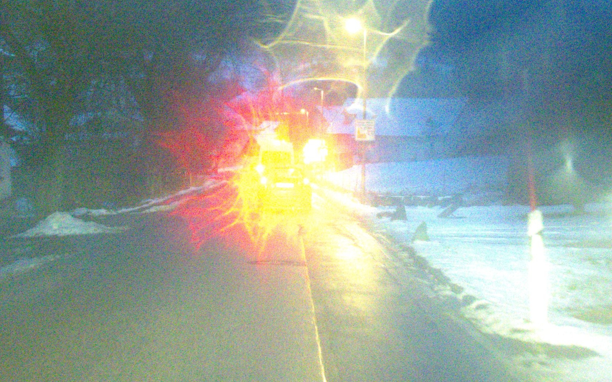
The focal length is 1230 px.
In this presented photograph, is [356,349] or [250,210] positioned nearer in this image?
[356,349]

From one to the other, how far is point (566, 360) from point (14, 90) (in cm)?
1907

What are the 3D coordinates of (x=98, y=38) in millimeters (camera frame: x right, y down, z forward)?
(-4418, -3242, 26238)

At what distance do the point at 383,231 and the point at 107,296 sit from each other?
12591 mm

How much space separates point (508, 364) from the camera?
1107cm

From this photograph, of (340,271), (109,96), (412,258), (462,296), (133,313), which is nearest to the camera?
(133,313)

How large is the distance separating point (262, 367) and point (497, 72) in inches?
147

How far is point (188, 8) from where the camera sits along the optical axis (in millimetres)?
32345

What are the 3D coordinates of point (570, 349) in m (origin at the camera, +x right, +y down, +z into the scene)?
(2.28, 1.36, 10.61)

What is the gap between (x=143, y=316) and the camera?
12921mm

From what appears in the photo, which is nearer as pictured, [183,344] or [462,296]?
[183,344]

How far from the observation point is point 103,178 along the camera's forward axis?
4398cm

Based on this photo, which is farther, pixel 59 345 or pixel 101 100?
pixel 101 100

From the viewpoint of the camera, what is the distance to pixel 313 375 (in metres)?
9.17

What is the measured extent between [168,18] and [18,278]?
52.2 feet

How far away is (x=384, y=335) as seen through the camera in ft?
37.1

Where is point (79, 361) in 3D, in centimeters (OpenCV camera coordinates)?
(-183, 137, 995)

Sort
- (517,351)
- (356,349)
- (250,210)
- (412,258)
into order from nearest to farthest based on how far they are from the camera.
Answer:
(356,349), (517,351), (412,258), (250,210)

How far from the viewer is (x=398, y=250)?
2176 centimetres

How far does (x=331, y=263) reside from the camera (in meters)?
19.1

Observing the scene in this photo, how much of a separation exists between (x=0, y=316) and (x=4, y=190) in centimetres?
2964

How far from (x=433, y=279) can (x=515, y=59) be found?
5836mm

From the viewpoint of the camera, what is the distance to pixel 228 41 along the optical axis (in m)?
30.8
